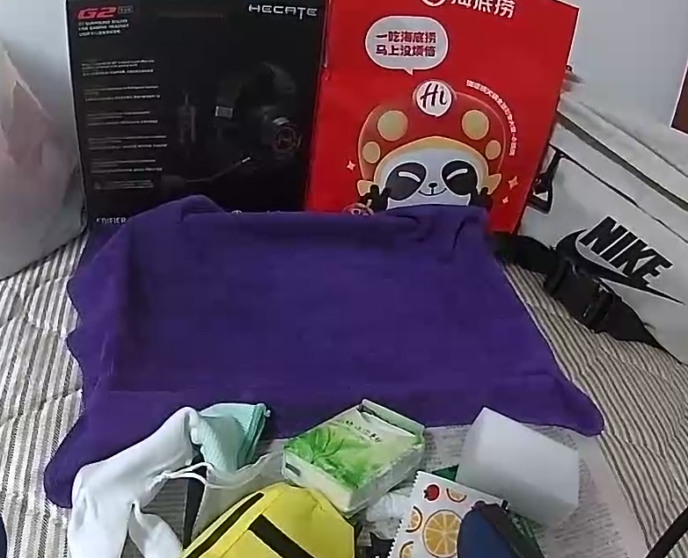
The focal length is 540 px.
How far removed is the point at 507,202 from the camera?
545 mm

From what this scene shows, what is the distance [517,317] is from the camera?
1.442 feet

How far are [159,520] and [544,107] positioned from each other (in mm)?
478

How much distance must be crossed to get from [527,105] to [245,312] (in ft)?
1.08

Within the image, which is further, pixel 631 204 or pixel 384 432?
pixel 631 204

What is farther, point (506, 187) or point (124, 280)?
point (506, 187)

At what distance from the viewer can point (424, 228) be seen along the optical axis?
0.51m

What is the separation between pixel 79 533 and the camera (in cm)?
22.7

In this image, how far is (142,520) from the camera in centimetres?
24.5

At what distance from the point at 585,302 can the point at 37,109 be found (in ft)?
1.76

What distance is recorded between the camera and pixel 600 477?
1.149 feet

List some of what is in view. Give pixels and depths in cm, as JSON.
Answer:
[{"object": "green tissue pack", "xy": [352, 452], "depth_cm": 29.3}, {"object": "white sock", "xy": [109, 516], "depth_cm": 23.3}, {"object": "fruit-print packet", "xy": [428, 530], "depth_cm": 29.0}, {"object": "white Nike waist bag", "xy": [673, 236], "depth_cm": 45.7}, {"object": "white sponge block", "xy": [523, 463], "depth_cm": 31.5}, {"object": "black headset box", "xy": [193, 95], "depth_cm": 42.5}]

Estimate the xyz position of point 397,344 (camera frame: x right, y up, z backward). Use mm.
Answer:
(42, -51, -424)

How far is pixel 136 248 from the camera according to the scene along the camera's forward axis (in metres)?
0.43

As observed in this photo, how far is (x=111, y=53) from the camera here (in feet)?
1.25

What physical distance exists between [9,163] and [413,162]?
1.141ft

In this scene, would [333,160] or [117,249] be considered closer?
[117,249]

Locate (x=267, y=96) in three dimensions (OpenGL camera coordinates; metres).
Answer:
(-0.060, 0.158, -0.443)
